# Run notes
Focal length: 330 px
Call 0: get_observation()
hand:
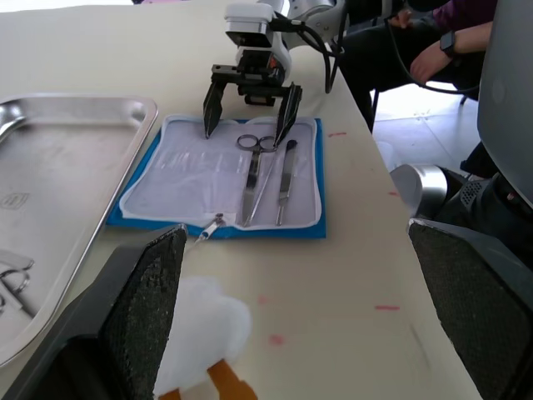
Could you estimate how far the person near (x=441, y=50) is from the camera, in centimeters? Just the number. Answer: 85.3
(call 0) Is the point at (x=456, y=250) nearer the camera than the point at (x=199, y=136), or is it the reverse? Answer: point at (x=456, y=250)
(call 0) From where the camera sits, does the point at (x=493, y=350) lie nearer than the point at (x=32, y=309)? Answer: Yes.
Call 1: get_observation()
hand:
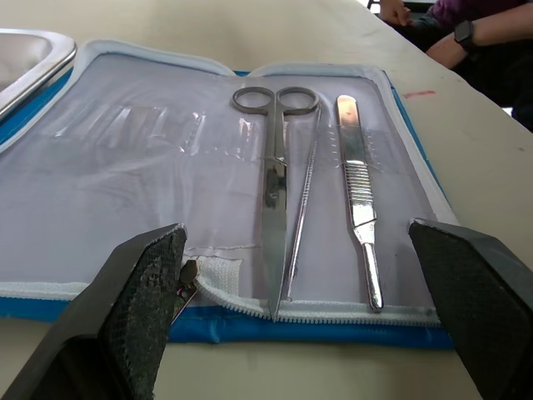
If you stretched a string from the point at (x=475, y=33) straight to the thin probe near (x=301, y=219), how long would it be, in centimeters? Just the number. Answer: 93.3
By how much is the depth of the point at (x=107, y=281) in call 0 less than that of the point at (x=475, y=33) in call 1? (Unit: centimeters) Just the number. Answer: 72.8
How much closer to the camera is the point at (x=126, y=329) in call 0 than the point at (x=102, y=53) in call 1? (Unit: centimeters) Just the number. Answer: 14.2
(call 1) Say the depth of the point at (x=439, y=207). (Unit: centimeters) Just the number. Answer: 12.3
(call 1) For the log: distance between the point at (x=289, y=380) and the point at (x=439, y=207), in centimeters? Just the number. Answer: 8.3
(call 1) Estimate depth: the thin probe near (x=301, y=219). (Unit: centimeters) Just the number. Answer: 12.0
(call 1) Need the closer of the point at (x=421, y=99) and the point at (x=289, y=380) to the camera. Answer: point at (x=289, y=380)
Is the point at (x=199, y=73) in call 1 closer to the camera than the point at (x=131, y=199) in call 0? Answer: Yes.
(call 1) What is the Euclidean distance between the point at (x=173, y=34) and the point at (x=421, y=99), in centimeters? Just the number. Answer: 21.6
